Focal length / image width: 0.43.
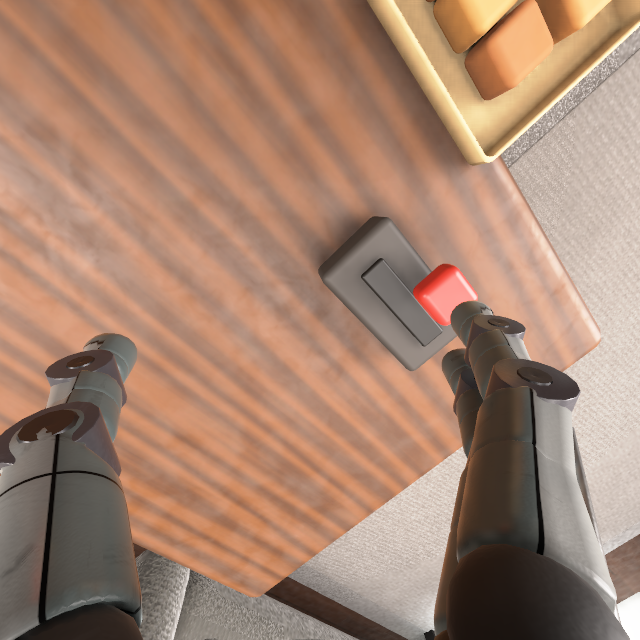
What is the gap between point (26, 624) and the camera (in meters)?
0.04

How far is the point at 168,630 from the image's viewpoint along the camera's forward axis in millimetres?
965

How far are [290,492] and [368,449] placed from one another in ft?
0.46

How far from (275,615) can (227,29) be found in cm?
185.6

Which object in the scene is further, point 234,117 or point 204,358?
point 204,358

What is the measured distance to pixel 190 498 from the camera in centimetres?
43.9

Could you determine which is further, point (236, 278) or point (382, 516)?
point (382, 516)

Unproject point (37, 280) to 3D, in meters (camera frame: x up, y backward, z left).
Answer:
(0.042, -0.311, 0.297)

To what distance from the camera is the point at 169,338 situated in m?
0.35

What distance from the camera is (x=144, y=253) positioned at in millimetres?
314

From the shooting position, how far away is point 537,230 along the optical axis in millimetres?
355

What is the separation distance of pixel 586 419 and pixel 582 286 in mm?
757

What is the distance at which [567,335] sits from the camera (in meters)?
0.41

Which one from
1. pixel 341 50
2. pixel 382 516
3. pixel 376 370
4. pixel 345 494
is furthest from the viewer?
pixel 382 516

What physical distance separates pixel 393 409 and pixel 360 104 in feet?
1.21

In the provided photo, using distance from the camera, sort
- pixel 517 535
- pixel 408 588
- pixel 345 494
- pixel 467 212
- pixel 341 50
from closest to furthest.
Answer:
pixel 517 535 < pixel 341 50 < pixel 467 212 < pixel 345 494 < pixel 408 588

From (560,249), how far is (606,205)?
0.710 feet

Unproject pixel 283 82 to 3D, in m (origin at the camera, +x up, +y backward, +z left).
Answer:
(0.221, -0.275, 0.034)

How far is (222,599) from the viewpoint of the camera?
3.827 ft

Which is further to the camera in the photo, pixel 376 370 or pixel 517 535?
pixel 376 370

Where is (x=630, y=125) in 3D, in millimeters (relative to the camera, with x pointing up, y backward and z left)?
(683, -1039, -1091)

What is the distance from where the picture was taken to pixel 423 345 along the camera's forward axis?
1.056ft

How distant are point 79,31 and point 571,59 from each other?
45.0 centimetres
